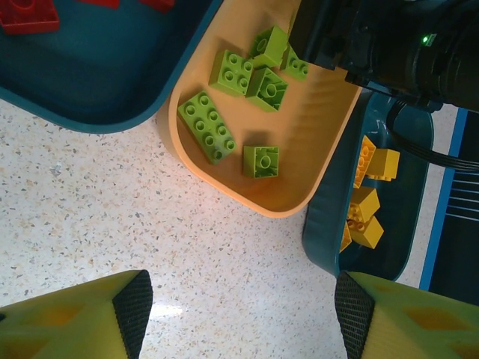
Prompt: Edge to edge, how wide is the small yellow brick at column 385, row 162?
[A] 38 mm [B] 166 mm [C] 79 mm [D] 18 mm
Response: A

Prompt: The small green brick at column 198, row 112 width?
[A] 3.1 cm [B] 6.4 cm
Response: A

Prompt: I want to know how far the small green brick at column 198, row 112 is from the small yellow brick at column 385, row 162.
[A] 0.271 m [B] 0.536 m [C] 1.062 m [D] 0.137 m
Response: A

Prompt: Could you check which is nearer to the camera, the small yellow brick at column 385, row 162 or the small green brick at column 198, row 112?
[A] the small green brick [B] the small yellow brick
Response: A

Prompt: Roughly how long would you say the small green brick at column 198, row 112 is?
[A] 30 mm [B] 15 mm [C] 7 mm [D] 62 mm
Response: D

